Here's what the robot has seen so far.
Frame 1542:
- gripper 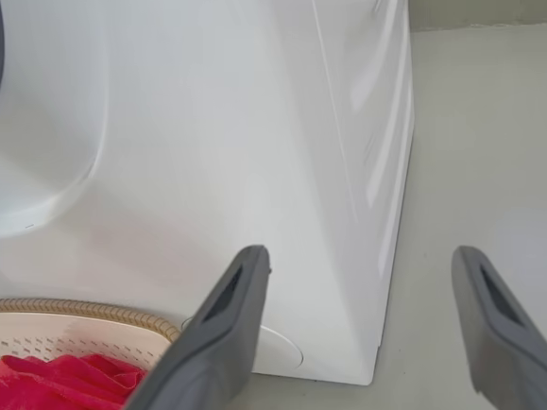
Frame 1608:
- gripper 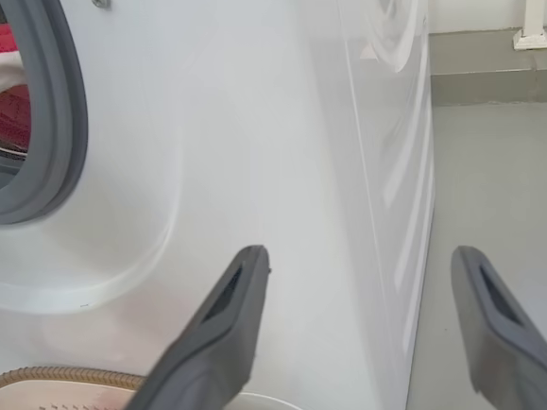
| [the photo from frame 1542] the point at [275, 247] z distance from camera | 0.301 meters |
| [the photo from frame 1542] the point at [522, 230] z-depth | 0.537 meters |
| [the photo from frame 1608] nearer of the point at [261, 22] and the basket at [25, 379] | the point at [261, 22] |
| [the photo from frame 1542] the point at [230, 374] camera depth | 0.083 meters |
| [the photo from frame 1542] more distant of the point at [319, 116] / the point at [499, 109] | the point at [499, 109] |
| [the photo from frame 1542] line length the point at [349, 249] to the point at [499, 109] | 0.543 meters |
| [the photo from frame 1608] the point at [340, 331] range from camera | 0.305 meters |
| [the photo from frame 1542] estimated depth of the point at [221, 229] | 0.304 meters |
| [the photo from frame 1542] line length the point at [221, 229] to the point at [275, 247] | 0.036 meters |
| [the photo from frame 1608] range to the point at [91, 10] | 0.240 meters |
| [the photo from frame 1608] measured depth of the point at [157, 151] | 0.280 meters |
